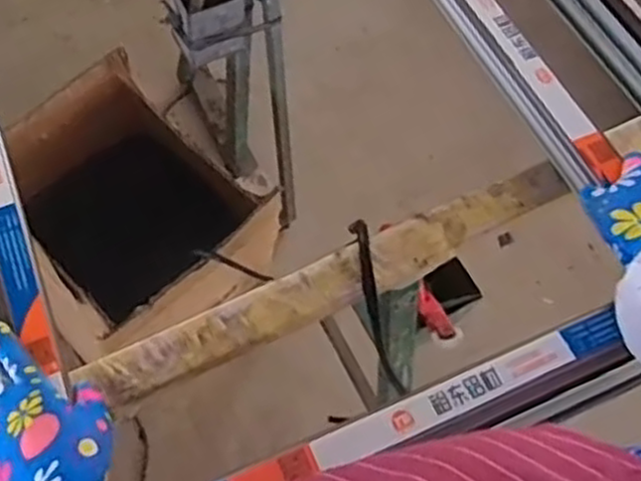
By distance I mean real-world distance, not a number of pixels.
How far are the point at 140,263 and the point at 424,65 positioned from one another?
921 millimetres

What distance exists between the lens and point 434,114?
184.9cm

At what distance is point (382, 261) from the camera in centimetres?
72.4

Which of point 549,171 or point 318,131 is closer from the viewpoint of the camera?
point 549,171

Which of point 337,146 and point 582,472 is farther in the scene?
point 337,146

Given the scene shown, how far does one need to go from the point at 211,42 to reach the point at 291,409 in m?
0.72

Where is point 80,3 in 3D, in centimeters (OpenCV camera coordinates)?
(-69.0, -68.2, 195.3)

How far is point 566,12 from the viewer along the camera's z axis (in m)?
1.97

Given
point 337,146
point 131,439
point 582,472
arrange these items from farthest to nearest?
point 337,146 > point 131,439 > point 582,472

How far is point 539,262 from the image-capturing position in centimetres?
169.0

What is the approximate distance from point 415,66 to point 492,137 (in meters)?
0.27

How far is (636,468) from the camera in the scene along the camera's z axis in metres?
0.30

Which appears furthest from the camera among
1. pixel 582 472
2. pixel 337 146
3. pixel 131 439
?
pixel 337 146

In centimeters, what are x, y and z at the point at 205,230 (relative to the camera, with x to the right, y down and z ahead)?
(-22.7, -2.5, 141.4)

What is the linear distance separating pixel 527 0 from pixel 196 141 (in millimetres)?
1063

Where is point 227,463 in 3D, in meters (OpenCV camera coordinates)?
(-0.186, 0.417, 1.471)

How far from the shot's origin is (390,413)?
600 mm

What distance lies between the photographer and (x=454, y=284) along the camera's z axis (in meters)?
0.97

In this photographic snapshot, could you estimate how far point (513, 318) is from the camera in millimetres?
1707

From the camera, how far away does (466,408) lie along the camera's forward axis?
607mm

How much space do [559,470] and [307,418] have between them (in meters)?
1.17

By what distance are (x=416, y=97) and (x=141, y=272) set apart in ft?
2.84
